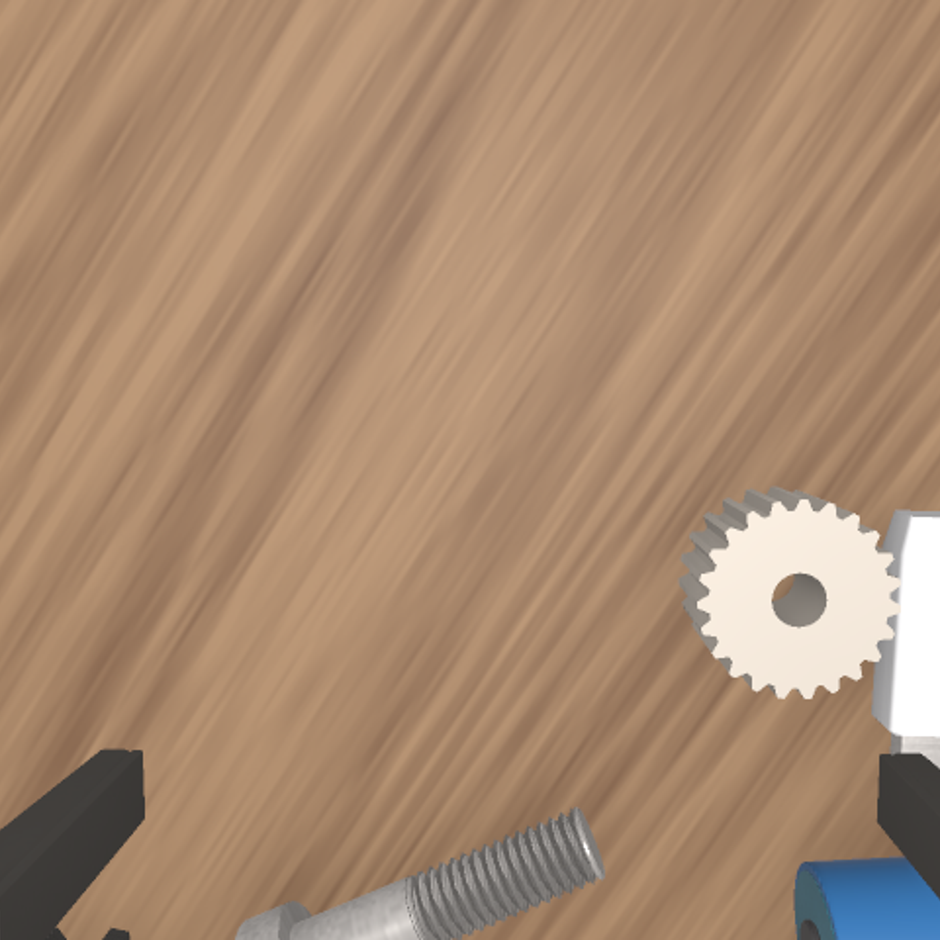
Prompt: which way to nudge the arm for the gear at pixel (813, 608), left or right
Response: Right

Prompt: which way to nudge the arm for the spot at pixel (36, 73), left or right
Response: Left

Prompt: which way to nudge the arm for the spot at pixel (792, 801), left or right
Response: Right

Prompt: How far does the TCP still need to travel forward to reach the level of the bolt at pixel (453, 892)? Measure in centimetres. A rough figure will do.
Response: ~2 cm

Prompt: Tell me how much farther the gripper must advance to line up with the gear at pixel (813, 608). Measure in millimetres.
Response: ~19 mm

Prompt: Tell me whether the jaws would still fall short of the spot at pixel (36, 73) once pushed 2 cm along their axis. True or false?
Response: True

